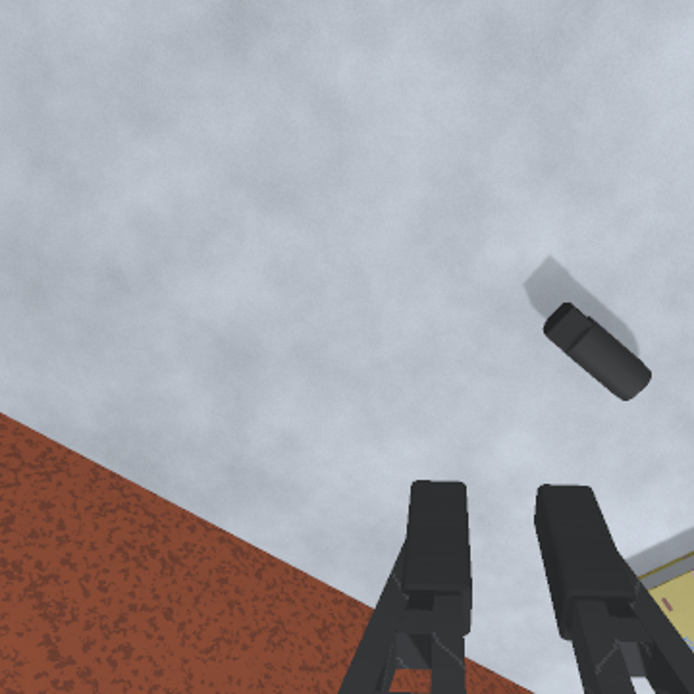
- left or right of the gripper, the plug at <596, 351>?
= right
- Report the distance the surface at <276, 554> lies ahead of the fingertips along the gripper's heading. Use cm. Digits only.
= 18.4
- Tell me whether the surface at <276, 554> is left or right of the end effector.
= left
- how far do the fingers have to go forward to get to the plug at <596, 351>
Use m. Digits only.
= 0.163
